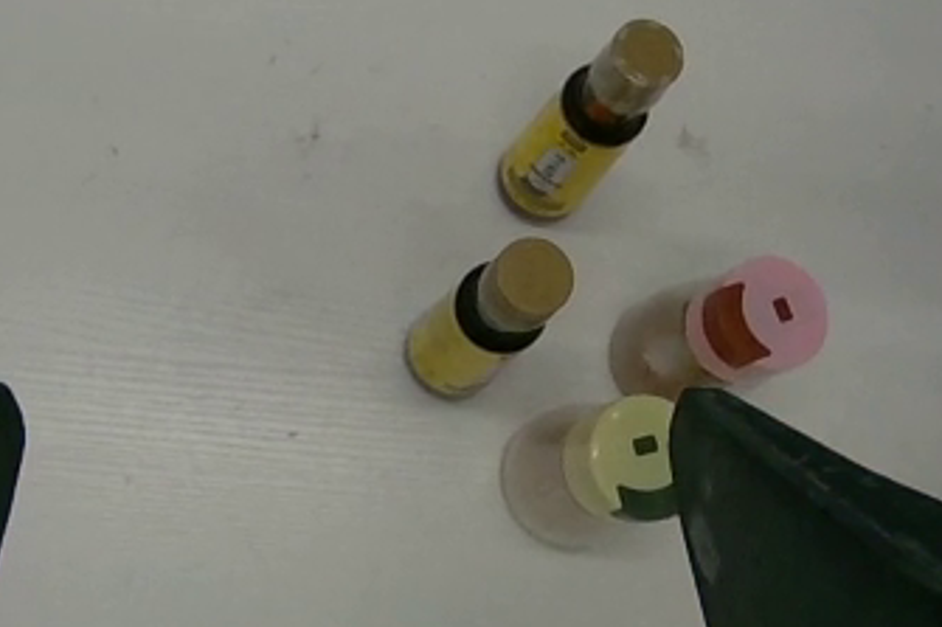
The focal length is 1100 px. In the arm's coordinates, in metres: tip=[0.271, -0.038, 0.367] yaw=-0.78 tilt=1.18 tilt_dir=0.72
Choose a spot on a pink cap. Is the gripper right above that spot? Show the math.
Pink cap: at (755, 327)
Where the gripper would land: (244, 544)
Offset right in the picture ≈ 0.189 m
Offset up in the picture ≈ 0.078 m
Picture right, in the arm's axes = (cos(yaw), sin(yaw)) = (cos(-0.78), sin(-0.78)) = (0.711, -0.703)
Picture up, in the arm's axes = (-sin(yaw), cos(yaw)) = (0.703, 0.711)
Move = offset right × picture right + offset up × picture up = 0.189 × (0.711, -0.703) + 0.078 × (0.703, 0.711) = (0.189, -0.077) m
New position = tip + move = (0.271, -0.038) + (0.189, -0.077) = (0.460, -0.115) m
Distance to move = √(0.189² + (-0.077)²) = 0.204 m
Lined up (within 0.02 m)? 0.204 ≥ 0.02, so no
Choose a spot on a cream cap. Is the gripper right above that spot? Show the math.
Cream cap: at (620, 459)
Where the gripper would land: (244, 544)
Offset right in the picture ≈ 0.132 m
Offset up in the picture ≈ 0.026 m
Picture right, in the arm's axes = (cos(yaw), sin(yaw)) = (cos(-0.78), sin(-0.78)) = (0.711, -0.703)
Picture up, in the arm's axes = (-sin(yaw), cos(yaw)) = (0.703, 0.711)
Move = offset right × picture right + offset up × picture up = 0.132 × (0.711, -0.703) + 0.026 × (0.703, 0.711) = (0.112, -0.074) m
New position = tip + move = (0.271, -0.038) + (0.112, -0.074) = (0.383, -0.112) m
Distance to move = √(0.112² + (-0.074)²) = 0.134 m
Lined up (within 0.02 m)? 0.134 ≥ 0.02, so no
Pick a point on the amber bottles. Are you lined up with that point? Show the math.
Amber bottles: at (493, 321)
Where the gripper would land: (244, 544)
Offset right in the picture ≈ 0.080 m
Offset up in the picture ≈ 0.072 m
Picture right, in the arm's axes = (cos(yaw), sin(yaw)) = (cos(-0.78), sin(-0.78)) = (0.711, -0.703)
Picture up, in the arm's axes = (-sin(yaw), cos(yaw)) = (0.703, 0.711)
Move = offset right × picture right + offset up × picture up = 0.080 × (0.711, -0.703) + 0.072 × (0.703, 0.711) = (0.107, -0.005) m
New position = tip + move = (0.271, -0.038) + (0.107, -0.005) = (0.378, -0.043) m
Distance to move = √(0.107² + (-0.005)²) = 0.107 m
Lined up (within 0.02 m)? 0.107 ≥ 0.02, so no
